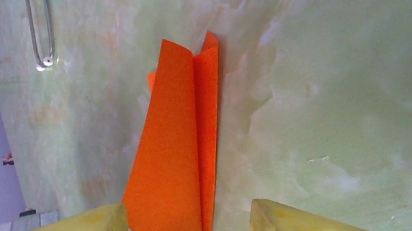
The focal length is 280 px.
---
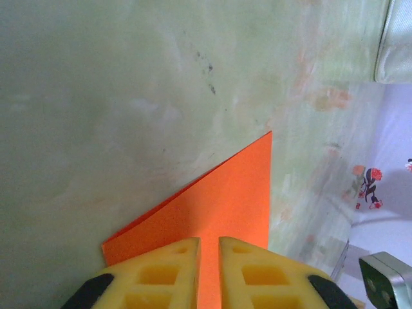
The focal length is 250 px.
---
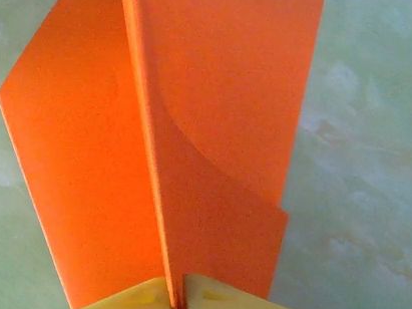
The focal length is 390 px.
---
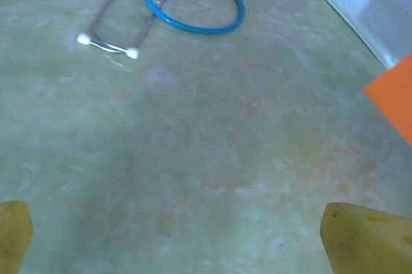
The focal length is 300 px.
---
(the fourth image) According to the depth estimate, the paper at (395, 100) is 29 cm from the camera.
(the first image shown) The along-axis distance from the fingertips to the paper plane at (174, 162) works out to 7 cm.
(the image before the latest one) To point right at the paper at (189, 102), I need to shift 0 cm right and 3 cm up.
